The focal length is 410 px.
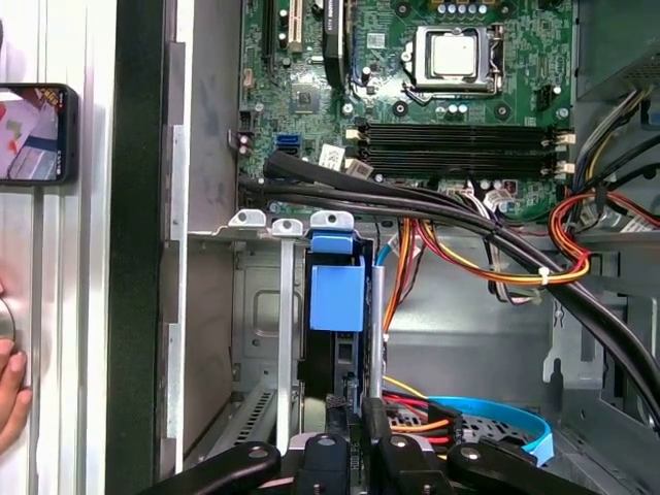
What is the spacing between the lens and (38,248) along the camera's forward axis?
334 millimetres

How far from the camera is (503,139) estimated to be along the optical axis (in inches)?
11.60

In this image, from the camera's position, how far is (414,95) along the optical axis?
0.302 metres

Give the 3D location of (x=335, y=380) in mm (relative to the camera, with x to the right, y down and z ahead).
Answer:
(2, 52, 168)

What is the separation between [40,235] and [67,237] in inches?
0.92

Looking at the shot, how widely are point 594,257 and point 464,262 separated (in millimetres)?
108

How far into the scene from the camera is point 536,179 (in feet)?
0.982

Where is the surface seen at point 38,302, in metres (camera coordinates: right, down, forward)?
(-0.242, 0.041, 0.334)

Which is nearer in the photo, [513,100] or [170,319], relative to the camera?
[170,319]

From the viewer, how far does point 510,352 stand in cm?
31.6

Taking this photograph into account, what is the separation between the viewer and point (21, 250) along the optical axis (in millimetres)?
334

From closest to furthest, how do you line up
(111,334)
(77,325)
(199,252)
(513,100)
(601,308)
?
(111,334) → (601,308) → (199,252) → (513,100) → (77,325)

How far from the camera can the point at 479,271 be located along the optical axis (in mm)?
227

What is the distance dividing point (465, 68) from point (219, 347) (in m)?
0.266

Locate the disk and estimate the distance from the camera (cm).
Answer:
[338,299], 16.3 cm

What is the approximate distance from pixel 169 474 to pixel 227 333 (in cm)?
14.8

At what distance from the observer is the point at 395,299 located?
250 millimetres

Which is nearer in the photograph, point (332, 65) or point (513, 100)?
point (332, 65)
